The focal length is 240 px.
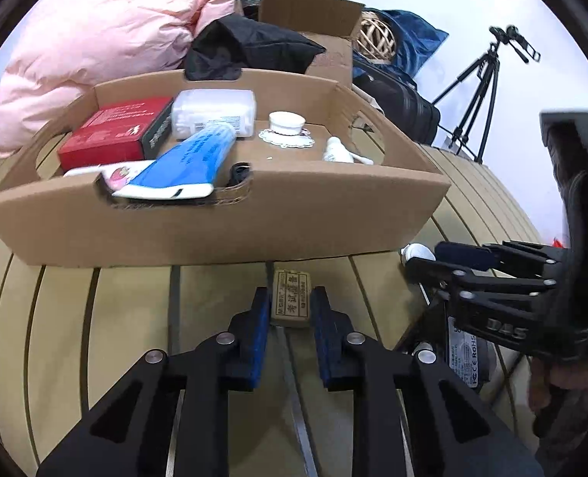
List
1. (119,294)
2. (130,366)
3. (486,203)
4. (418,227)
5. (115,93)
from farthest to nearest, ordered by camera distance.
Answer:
(486,203), (115,93), (418,227), (119,294), (130,366)

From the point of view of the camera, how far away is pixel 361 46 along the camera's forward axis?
0.50 m

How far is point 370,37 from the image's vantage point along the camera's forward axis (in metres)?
0.48

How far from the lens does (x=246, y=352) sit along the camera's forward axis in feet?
0.24

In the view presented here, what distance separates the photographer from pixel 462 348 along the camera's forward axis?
0.09 meters

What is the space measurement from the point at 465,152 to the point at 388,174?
924 mm

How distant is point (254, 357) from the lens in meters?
0.07

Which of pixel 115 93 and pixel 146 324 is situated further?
pixel 115 93

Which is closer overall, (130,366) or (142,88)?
(130,366)

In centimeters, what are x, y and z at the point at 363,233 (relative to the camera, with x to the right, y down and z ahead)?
(4.2, -0.3, 13.9)

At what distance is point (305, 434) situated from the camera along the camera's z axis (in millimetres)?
85

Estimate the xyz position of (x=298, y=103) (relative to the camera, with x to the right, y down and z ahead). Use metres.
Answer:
(0.006, -0.161, 0.251)

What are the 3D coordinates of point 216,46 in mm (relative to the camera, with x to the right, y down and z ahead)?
(-109, -274, 242)

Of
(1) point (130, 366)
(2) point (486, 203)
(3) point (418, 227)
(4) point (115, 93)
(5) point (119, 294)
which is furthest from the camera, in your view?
(2) point (486, 203)

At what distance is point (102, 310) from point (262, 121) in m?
0.25

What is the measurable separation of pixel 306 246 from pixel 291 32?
30.4 centimetres

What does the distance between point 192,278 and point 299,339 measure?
0.07 m

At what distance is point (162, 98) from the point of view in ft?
0.63

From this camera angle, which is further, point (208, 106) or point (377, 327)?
point (208, 106)

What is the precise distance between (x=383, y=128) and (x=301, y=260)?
0.13 metres

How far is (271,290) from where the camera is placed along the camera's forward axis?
0.432 ft

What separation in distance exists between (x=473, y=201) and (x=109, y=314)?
40.6cm

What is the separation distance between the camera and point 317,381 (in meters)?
0.10
